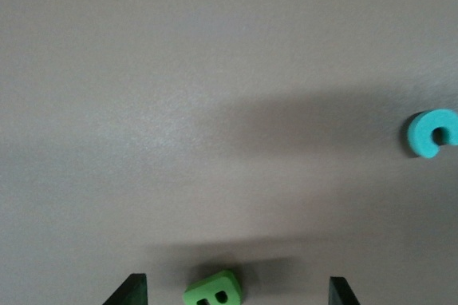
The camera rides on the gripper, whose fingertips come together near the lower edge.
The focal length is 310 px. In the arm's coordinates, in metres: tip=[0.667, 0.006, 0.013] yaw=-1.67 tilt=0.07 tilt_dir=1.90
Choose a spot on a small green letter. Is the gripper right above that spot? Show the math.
Small green letter: at (211, 298)
Going straight down, the gripper lands at: (241, 281)
Gap right in the image ≈ -0.016 m
Gap up in the image ≈ -0.008 m
Image right, in the arm's axes = (cos(yaw), sin(yaw)) = (cos(-1.67), sin(-1.67)) = (-0.099, -0.995)
Image up, in the arm's axes = (-sin(yaw), cos(yaw)) = (0.995, -0.099)
Move = gap right · image right + gap up · image up = -0.016 · (-0.099, -0.995) + (-0.008) · (0.995, -0.099) = (-0.006, 0.017) m
Goal = tip + move = (0.667, 0.006) + (-0.006, 0.017) = (0.661, 0.023) m
Length of the move = √((-0.006)² + 0.017²) = 0.018 m
Lined up (within 0.02 m)? 0.018 < 0.02, so yes
